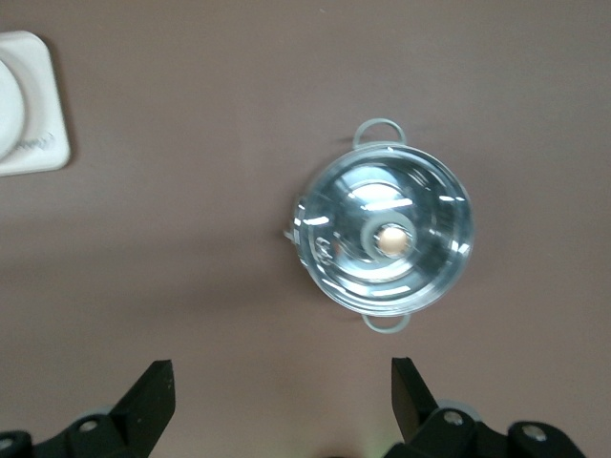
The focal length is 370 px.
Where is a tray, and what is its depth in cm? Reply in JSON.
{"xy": [34, 143], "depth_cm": 63.2}
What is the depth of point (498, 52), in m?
0.591
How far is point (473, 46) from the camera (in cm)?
59.0
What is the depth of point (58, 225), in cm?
65.7
